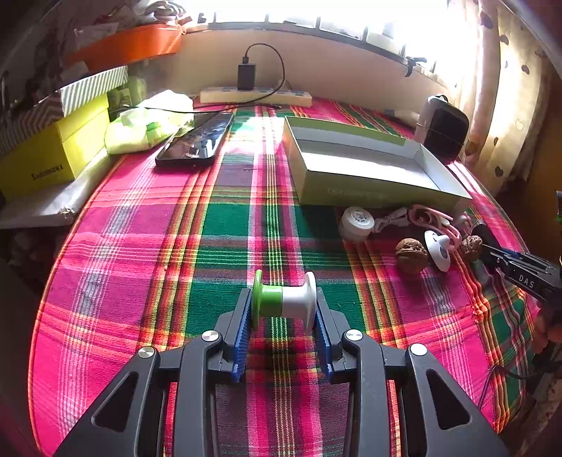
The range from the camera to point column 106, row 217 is 0.156 metres.
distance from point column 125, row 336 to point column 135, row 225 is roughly 0.095 metres
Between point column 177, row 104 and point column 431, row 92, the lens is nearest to point column 177, row 104.
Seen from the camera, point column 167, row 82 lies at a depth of 0.394 metres.
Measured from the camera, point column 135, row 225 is 0.154 metres away.
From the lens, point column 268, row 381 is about 0.098 metres away.
